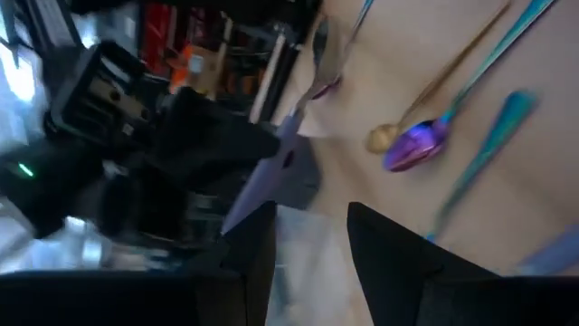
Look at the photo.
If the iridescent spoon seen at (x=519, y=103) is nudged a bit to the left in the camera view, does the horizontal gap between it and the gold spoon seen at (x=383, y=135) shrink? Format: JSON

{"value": "yes"}

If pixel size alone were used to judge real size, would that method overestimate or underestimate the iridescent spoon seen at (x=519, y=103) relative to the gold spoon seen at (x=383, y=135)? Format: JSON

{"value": "overestimate"}

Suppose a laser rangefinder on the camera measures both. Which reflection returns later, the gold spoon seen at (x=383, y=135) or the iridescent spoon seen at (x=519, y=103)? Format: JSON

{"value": "the gold spoon"}

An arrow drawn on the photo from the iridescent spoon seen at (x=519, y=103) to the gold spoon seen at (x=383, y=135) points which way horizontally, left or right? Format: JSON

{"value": "left"}

